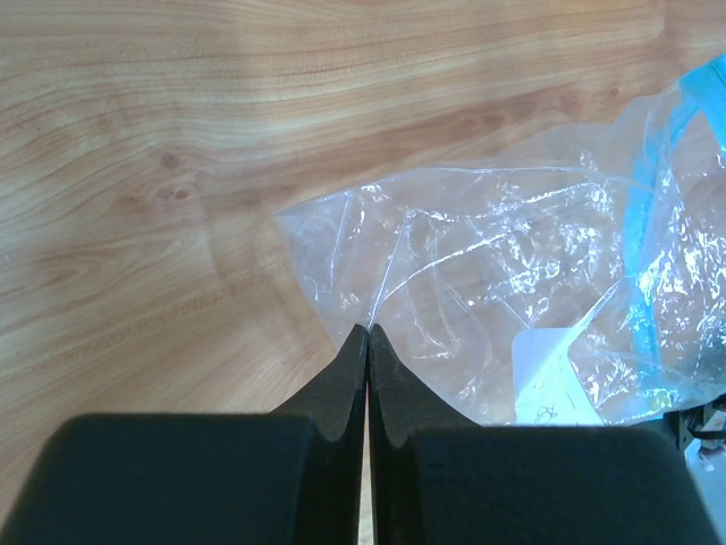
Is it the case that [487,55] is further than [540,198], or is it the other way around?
[540,198]

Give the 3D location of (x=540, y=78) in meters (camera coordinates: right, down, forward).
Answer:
(0.093, -0.108, 0.240)

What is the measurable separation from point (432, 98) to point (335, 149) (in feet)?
0.19

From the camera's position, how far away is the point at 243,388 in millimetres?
173

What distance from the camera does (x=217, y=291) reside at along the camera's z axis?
161 millimetres

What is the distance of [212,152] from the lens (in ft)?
0.50

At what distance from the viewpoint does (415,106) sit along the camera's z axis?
19.7cm

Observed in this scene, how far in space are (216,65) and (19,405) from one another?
0.12m

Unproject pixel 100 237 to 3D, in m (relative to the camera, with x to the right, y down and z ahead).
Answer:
(-0.085, -0.012, 0.138)

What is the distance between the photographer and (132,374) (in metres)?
0.15

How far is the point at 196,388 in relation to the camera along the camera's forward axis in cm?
16.3

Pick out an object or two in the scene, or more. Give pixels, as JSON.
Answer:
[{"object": "zip-top bag", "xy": [488, 284]}]

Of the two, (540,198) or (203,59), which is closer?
(203,59)

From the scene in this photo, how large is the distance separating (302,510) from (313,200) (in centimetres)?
15.3

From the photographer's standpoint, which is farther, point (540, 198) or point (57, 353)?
point (540, 198)

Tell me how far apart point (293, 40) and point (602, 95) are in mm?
211

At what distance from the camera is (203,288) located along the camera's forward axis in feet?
0.52

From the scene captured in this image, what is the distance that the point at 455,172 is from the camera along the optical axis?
0.716ft
